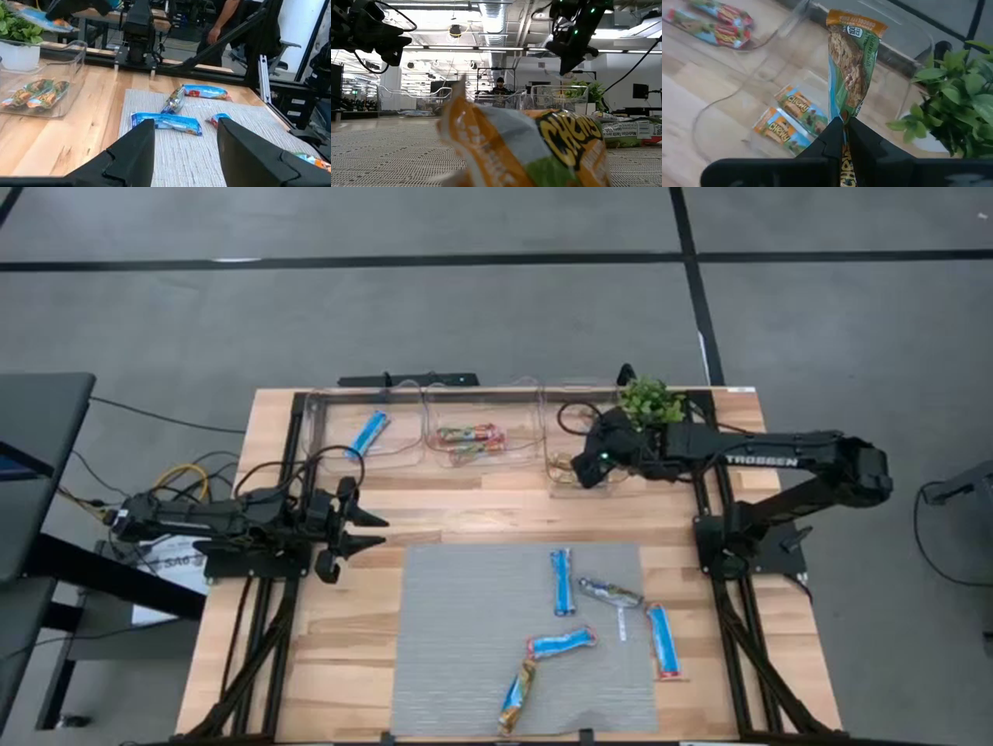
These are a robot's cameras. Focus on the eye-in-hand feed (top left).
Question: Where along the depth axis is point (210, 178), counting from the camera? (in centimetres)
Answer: About 37.2cm.

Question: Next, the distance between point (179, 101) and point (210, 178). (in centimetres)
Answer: About 22.5cm.

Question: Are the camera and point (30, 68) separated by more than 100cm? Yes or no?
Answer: No.

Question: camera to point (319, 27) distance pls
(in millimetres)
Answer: About 3012mm.

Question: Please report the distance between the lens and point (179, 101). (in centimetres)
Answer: About 56.9cm.

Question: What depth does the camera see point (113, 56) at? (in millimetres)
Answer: About 801mm.

